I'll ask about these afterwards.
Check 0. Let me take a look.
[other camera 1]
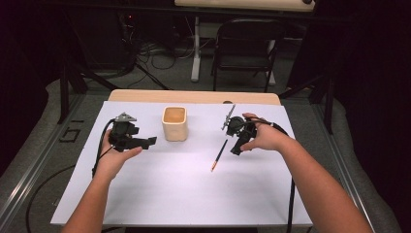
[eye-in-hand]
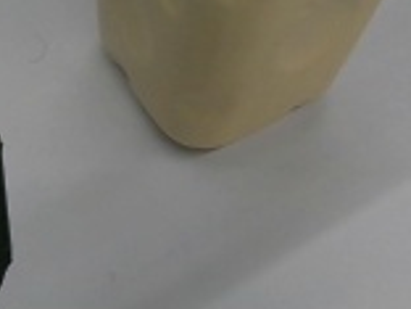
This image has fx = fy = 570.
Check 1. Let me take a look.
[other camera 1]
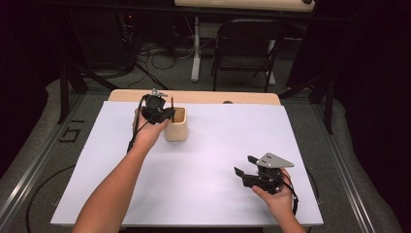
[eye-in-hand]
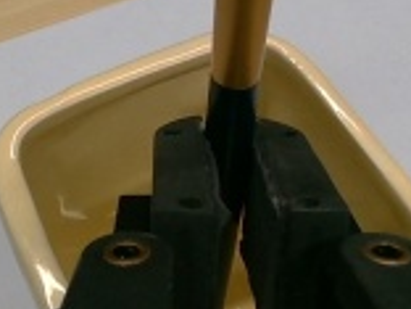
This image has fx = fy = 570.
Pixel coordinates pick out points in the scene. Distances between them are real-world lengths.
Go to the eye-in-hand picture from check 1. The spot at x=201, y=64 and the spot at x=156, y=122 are 2.2 centimetres apart.
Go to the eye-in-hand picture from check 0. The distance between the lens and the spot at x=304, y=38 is 18.6 centimetres.
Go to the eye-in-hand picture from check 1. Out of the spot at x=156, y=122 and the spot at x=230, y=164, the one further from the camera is the spot at x=156, y=122.
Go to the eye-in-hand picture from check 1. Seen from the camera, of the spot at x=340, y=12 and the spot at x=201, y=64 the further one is the spot at x=340, y=12.
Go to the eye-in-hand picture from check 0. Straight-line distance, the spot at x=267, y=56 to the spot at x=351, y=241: 8.6 centimetres.
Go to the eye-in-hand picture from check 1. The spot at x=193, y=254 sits 8.2 centimetres from the camera.
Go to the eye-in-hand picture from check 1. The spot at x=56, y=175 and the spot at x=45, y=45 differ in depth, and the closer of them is the spot at x=56, y=175.
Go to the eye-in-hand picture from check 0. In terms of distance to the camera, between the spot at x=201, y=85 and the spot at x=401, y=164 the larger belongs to the spot at x=401, y=164.
